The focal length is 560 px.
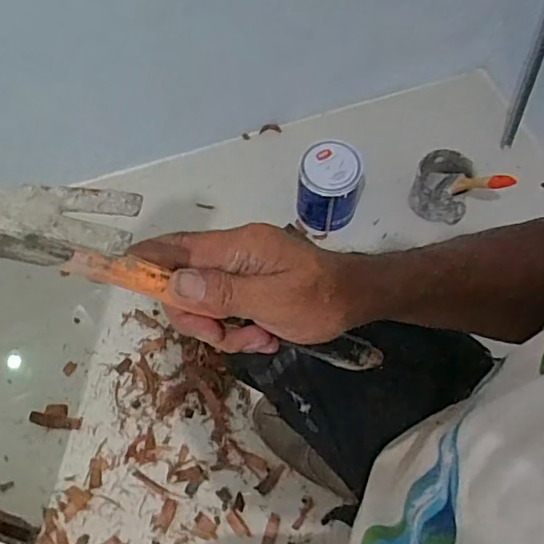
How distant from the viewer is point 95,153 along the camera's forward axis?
107.9cm

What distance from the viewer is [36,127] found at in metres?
0.97

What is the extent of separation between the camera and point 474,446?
31.1cm

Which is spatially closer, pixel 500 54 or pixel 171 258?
pixel 171 258

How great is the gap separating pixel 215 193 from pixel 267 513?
0.59 metres

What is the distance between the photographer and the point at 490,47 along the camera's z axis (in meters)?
1.22

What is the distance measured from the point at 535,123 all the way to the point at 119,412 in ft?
3.10

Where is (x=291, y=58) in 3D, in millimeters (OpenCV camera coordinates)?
(37, -413, 1080)

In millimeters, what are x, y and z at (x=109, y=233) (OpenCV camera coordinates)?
(-68, -16, 233)

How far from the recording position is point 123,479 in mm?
858

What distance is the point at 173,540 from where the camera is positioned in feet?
2.70

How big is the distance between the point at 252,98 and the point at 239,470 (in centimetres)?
70.9

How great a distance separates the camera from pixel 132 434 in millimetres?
888

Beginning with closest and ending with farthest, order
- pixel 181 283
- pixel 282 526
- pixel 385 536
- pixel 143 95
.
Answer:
pixel 181 283 → pixel 385 536 → pixel 282 526 → pixel 143 95

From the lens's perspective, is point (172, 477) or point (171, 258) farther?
point (172, 477)

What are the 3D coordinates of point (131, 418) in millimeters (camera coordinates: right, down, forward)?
(-228, 237, 900)

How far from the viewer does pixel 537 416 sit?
0.27 m

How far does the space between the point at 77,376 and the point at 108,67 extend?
52.8 centimetres

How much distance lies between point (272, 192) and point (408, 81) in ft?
1.28

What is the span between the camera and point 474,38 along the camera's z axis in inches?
46.94

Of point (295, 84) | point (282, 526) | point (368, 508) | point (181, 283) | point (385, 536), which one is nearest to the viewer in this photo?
point (181, 283)

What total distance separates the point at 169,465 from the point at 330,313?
63.0 centimetres

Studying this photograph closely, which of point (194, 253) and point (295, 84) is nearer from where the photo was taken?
point (194, 253)
